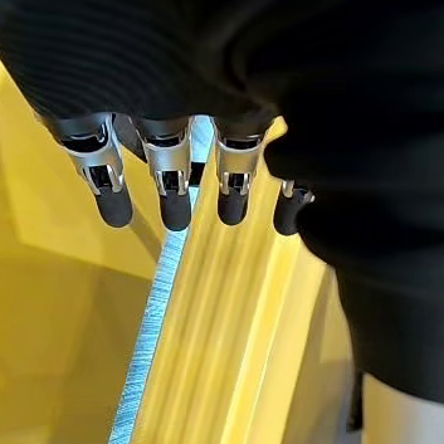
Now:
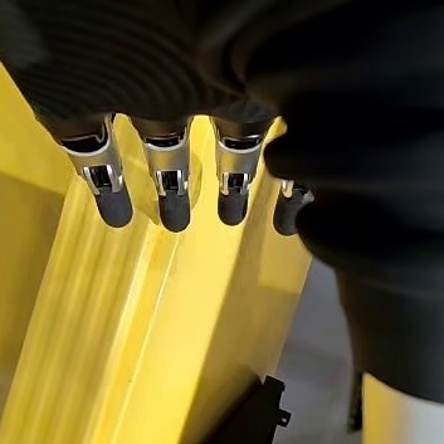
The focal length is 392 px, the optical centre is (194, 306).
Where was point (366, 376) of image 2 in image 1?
on the gripper
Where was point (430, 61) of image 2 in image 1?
on the gripper
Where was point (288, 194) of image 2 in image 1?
on the gripper
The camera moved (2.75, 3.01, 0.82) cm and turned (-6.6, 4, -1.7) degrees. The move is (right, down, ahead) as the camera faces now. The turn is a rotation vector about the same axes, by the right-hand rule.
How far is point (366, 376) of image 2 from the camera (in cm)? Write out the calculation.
In image 1: it moves with the camera, so can't triangulate
Estimated depth ~ 6.7 cm
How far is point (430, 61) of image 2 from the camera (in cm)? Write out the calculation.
In image 1: it moves with the camera, so can't triangulate
Estimated depth ~ 4.1 cm
